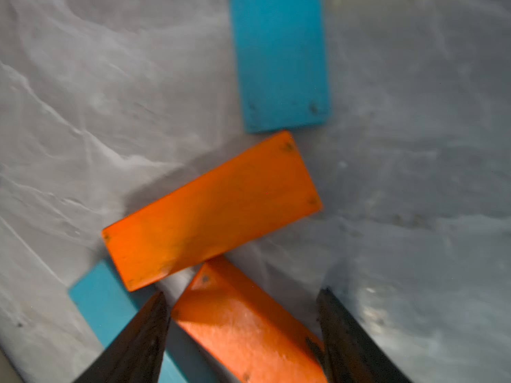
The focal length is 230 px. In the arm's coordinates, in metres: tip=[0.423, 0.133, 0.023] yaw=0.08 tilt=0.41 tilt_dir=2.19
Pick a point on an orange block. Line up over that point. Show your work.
Orange block: pixel (241, 327)
Where the gripper would land: (244, 304)
Error right in the image ≈ 0.001 m
Error up in the image ≈ -0.004 m
Image right, in the arm's axes = (cos(yaw), sin(yaw)) = (cos(0.08), sin(0.08)) = (0.997, 0.080)
Image up, in the arm's axes = (-sin(yaw), cos(yaw)) = (-0.080, 0.997)
Move = error right * image right + error up * image up = 0.001 * (0.997, 0.080) + (-0.004) * (-0.080, 0.997) = (0.001, -0.004) m
New position = tip + move = (0.423, 0.133) + (0.001, -0.004) = (0.424, 0.129) m
Length of the move = sqrt(0.001^2 + (-0.004)^2) = 0.004 m
Lined up before the move (within 0.02 m)? 0.004 < 0.02, so yes
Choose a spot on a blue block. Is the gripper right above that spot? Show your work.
Blue block: pixel (99, 299)
Where the gripper would land: (244, 304)
Error right in the image ≈ -0.069 m
Error up in the image ≈ -0.006 m (as if seen from straight overhead; perspective puts the point's pixel above the landing spot)
Image right, in the arm's axes = (cos(yaw), sin(yaw)) = (cos(0.08), sin(0.08)) = (0.997, 0.080)
Image up, in the arm's axes = (-sin(yaw), cos(yaw)) = (-0.080, 0.997)
Move = error right * image right + error up * image up = -0.069 * (0.997, 0.080) + (-0.006) * (-0.080, 0.997) = (-0.068, -0.012) m
New position = tip + move = (0.423, 0.133) + (-0.068, -0.012) = (0.355, 0.121) m
Length of the move = sqrt((-0.068)^2 + (-0.012)^2) = 0.069 m
Lined up (within 0.02 m)? 0.069 >= 0.02, so no
